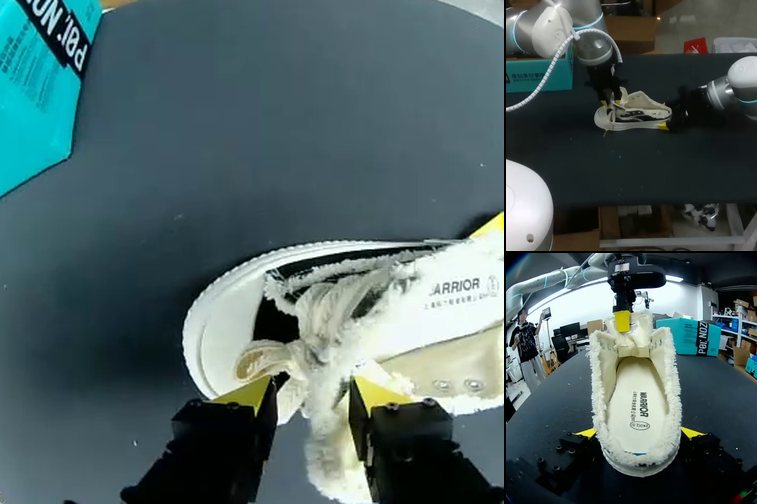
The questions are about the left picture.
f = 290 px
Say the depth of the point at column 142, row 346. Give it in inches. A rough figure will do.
8 in.
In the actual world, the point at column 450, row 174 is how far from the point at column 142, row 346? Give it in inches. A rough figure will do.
11 in.
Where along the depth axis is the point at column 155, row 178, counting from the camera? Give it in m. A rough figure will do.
0.21 m.
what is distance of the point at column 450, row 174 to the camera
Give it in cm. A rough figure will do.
20 cm.
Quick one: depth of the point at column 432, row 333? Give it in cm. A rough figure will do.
16 cm.
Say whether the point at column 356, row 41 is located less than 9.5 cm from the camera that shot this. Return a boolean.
False
